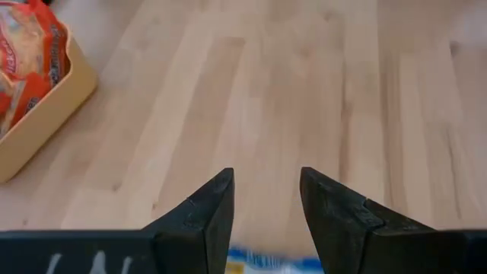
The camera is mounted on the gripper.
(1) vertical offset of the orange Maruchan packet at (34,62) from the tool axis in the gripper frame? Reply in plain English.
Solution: The TCP, moving up or down in the end effector's frame to center on the orange Maruchan packet at (34,62), needs to go 0.044m up.
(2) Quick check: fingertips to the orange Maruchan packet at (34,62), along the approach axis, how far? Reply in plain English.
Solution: The forward distance from the fingertips along the tool axis to the orange Maruchan packet at (34,62) is 0.185m.
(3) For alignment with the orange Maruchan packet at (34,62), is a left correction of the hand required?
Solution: yes
